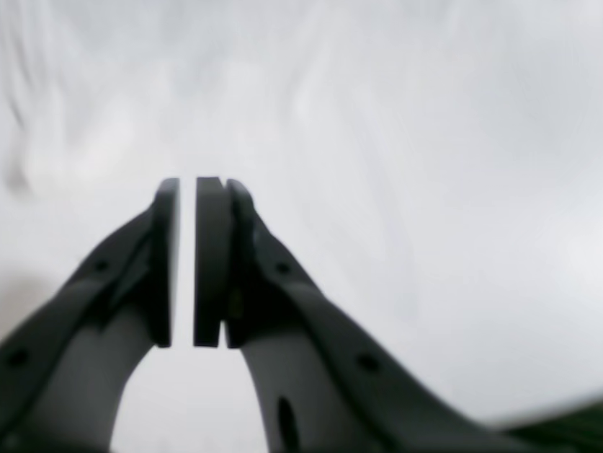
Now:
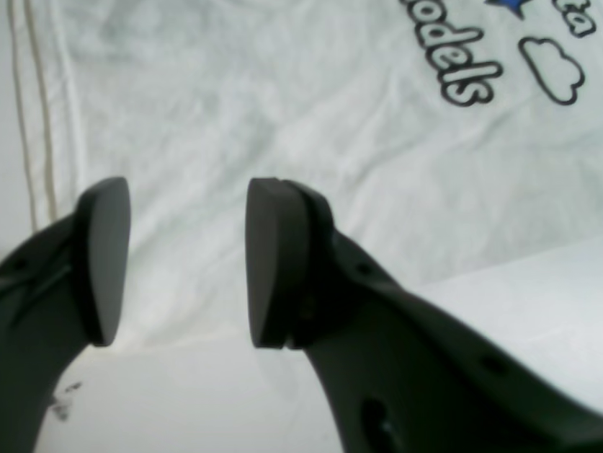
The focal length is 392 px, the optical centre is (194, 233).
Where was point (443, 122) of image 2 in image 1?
out of view
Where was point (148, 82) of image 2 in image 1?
out of view
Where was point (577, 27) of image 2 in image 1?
out of view
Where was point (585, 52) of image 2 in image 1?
out of view
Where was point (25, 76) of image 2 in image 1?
out of view
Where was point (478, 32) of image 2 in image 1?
out of view
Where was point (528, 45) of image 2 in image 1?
out of view
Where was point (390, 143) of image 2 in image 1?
out of view
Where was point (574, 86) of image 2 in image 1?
out of view
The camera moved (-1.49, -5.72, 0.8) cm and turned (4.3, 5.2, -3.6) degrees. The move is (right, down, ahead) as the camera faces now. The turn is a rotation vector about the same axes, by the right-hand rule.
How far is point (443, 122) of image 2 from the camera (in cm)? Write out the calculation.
Same point in image 1: out of view, so can't triangulate
Depth ~ 13.6 cm
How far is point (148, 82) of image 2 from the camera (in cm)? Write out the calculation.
Same point in image 1: out of view, so can't triangulate
Depth ~ 14.5 cm
